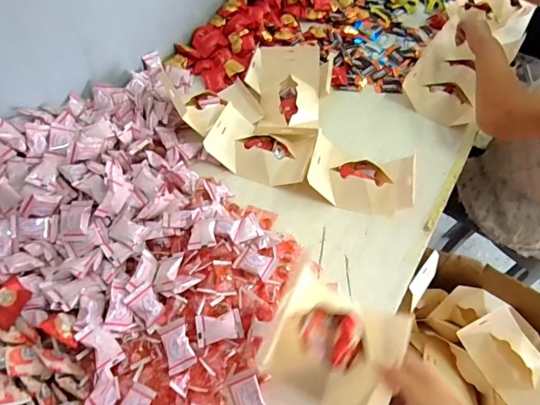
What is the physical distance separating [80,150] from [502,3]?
1.173 meters

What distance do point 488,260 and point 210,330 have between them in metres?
1.284

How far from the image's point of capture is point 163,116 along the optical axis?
2.468ft

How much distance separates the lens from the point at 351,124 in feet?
2.691

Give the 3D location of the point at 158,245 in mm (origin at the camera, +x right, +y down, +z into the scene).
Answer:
(-177, 68, 601)

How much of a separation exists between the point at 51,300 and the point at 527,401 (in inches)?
35.98

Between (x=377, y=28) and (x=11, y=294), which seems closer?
(x=11, y=294)

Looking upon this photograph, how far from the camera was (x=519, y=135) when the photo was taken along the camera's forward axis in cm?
69.1

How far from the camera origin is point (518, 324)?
84.5 centimetres

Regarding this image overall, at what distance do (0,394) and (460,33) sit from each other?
1.063m

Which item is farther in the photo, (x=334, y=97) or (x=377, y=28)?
(x=377, y=28)

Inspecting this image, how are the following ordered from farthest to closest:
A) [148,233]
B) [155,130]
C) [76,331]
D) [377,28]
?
1. [377,28]
2. [155,130]
3. [148,233]
4. [76,331]

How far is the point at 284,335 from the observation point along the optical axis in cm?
42.4

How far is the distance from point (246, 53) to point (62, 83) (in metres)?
0.404

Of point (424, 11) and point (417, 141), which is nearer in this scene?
point (417, 141)

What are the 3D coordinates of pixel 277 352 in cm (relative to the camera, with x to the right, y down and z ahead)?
(0.8, 16.7, 42.1)

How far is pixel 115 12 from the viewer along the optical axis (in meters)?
0.750

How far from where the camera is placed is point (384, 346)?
0.443 m

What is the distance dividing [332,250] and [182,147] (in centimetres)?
34.7

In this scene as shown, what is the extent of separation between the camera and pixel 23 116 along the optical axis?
0.630 metres

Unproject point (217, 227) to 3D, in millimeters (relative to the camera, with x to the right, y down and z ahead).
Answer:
(-86, 41, 616)

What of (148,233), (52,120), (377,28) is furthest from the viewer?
(377,28)

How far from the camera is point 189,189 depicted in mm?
685
